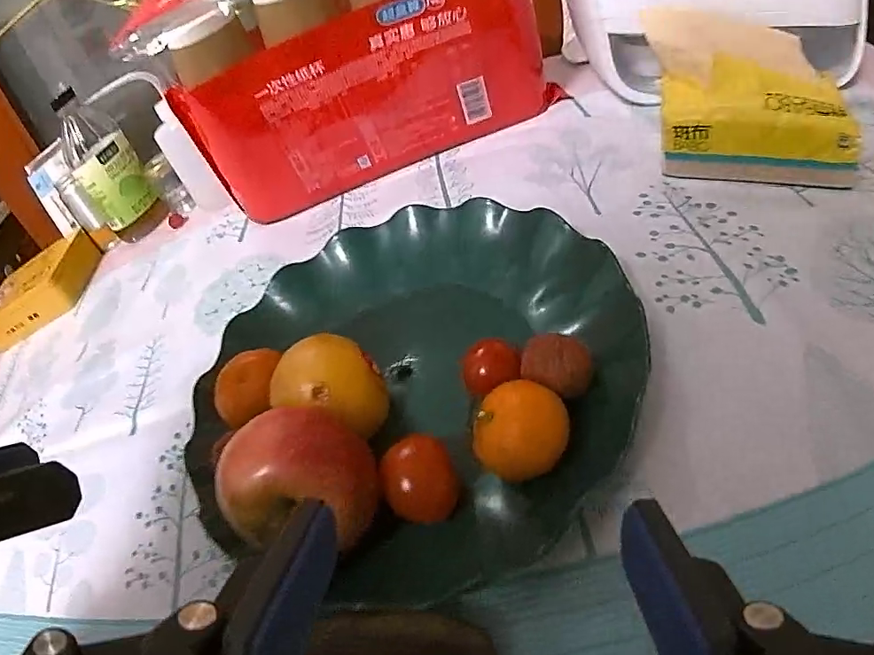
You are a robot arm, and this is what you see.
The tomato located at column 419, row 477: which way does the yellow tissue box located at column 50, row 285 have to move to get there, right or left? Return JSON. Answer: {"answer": "right"}
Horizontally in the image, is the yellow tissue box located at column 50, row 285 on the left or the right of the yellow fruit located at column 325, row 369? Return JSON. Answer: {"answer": "left"}
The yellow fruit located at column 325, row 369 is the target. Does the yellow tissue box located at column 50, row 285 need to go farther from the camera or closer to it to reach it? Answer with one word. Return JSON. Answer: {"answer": "closer"}
